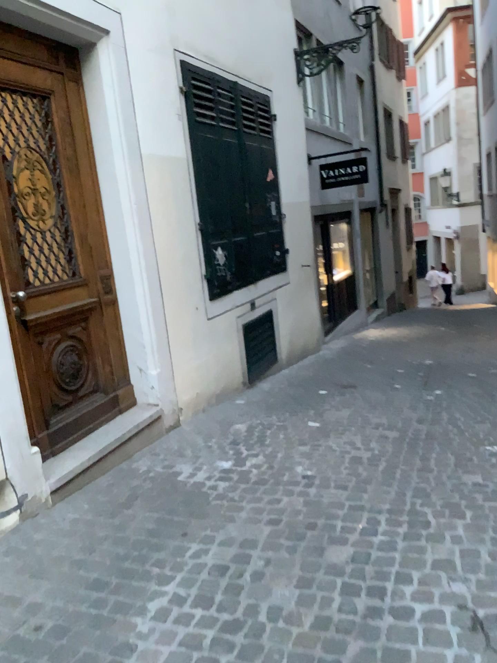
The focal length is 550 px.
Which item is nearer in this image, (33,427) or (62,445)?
(33,427)

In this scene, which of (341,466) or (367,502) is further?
(341,466)

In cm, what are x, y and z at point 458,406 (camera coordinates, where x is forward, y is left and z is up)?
(448, -171, -67)

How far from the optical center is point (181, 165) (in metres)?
4.59

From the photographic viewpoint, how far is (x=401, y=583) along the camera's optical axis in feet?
7.04

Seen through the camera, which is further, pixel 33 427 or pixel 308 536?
pixel 33 427

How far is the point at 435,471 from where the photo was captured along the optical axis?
319 cm

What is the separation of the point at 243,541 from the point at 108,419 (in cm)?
170

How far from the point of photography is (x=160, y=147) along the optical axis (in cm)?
431

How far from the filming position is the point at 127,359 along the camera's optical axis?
4.11 metres

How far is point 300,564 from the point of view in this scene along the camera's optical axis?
2.34 meters

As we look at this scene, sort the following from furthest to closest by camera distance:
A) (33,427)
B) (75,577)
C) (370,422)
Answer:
(370,422), (33,427), (75,577)

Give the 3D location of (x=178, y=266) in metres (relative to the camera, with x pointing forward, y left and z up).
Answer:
(4.50, 0.56, 0.47)

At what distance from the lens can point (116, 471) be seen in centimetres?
353

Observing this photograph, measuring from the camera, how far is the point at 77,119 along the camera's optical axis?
12.3 ft

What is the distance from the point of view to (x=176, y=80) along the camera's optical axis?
14.8 feet

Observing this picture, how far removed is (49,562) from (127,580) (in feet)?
1.39

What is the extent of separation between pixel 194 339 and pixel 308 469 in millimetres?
1683

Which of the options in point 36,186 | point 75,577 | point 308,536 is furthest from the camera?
point 36,186

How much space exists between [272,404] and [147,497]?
77.5 inches

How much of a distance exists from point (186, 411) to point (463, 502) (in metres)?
2.40

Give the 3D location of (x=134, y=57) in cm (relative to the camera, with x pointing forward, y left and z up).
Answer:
(398, 81, 192)

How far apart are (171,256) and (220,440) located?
1.50 metres
